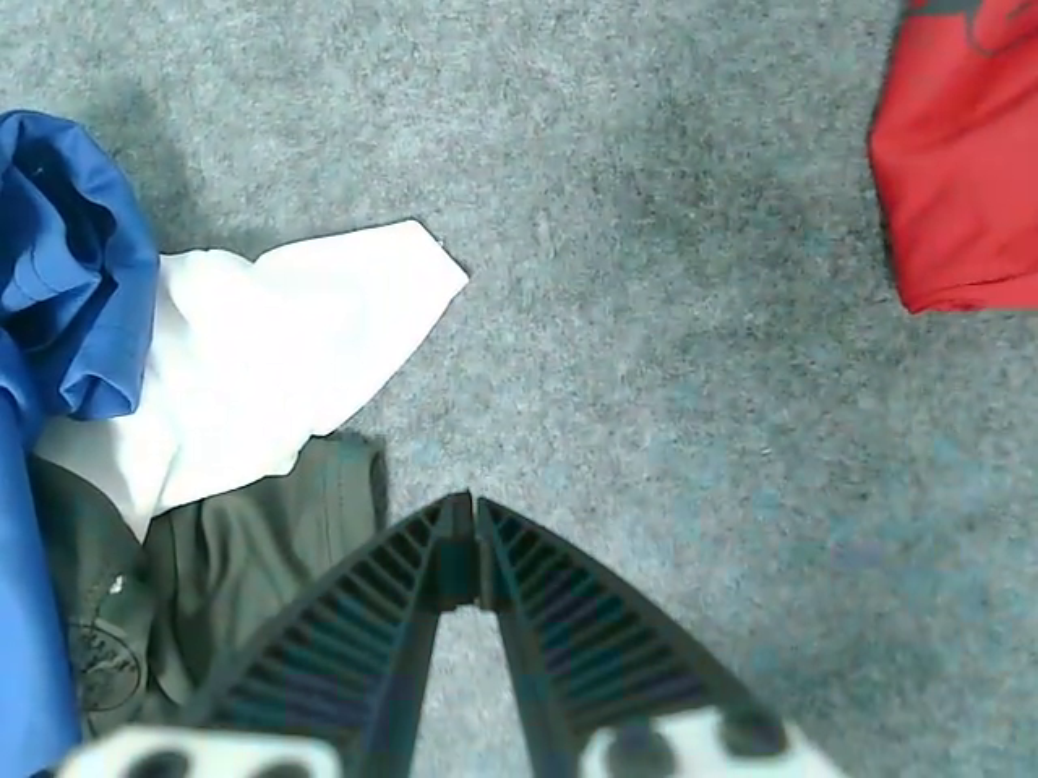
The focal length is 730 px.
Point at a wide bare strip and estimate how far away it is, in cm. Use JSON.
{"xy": [681, 326], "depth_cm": 25.9}
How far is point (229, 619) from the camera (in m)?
0.262
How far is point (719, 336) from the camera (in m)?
0.258
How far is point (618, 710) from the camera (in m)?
0.081
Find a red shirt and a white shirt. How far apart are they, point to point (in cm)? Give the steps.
Red shirt: at (965, 164), depth ≈ 21.8 cm
White shirt: at (274, 367), depth ≈ 25.6 cm
Difference in the image plane ≈ 22.5 cm
Depth difference = 25.6 - 21.8 = 3.8 cm
Distance = sqrt(difference in the image plane^2 + depth difference^2) = sqrt(22.5^2 + 3.8^2) = 22.8 cm
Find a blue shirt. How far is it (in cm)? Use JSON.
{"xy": [65, 245], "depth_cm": 22.5}
